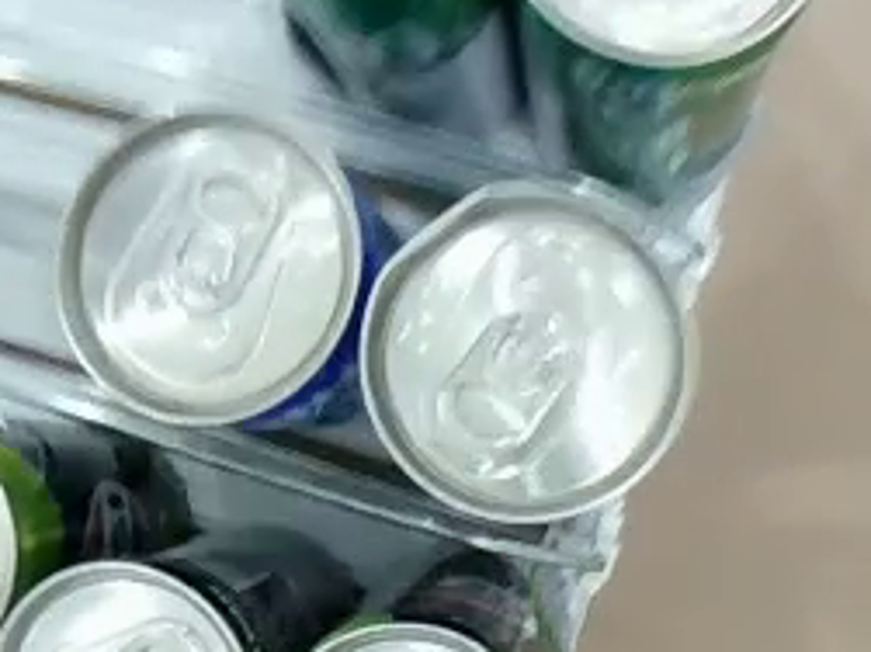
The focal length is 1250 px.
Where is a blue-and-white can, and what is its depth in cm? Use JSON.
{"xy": [227, 251], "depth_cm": 19.6}
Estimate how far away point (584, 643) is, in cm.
33.6
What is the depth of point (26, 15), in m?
0.336
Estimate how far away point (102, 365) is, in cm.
20.1
